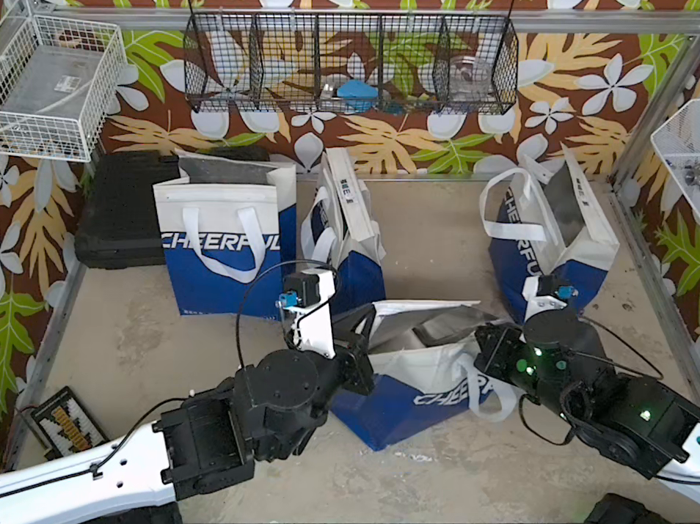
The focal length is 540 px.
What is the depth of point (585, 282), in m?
0.88
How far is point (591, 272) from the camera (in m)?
0.85
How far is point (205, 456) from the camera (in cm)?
48.8
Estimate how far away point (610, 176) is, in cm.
126.7
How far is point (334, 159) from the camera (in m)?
0.87
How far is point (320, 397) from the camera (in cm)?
54.7
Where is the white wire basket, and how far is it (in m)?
(45, 98), 0.858 m
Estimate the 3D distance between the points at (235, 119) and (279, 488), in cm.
72.6
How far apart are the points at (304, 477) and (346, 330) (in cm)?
37.6
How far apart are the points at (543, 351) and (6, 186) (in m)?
0.86
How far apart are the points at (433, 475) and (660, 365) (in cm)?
46.3
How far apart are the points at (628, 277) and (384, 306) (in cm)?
66.9
